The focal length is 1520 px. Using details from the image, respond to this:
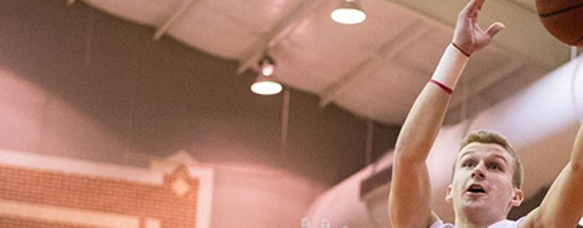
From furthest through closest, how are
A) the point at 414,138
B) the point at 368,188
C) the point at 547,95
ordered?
the point at 368,188, the point at 547,95, the point at 414,138

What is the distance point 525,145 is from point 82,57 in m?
6.07

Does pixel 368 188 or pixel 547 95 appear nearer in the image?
pixel 547 95

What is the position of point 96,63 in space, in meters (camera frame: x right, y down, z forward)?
(-2.25, -0.58, 17.86)

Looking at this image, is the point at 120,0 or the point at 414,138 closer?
the point at 414,138

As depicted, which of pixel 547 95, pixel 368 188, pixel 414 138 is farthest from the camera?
pixel 368 188

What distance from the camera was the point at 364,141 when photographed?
1906cm

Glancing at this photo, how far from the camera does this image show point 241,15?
17.1 metres

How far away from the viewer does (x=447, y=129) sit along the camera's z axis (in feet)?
53.5

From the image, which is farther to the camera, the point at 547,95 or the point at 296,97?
the point at 296,97

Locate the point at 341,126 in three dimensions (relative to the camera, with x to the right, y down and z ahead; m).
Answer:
(0.63, 0.16, 19.04)

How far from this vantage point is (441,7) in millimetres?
14395

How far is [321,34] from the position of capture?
17.0m

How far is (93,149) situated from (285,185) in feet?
7.81

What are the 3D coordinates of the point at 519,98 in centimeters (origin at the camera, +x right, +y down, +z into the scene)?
(216, -15, 1434)

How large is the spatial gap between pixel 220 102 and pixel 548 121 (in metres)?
5.78

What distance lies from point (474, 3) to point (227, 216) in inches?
517

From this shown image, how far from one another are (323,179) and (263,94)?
1282 mm

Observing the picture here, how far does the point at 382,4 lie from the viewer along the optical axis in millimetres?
15674

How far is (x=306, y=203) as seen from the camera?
61.2 ft

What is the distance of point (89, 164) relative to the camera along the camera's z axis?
17.6m

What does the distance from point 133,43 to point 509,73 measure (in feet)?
14.7

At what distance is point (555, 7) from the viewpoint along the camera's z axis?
237 inches
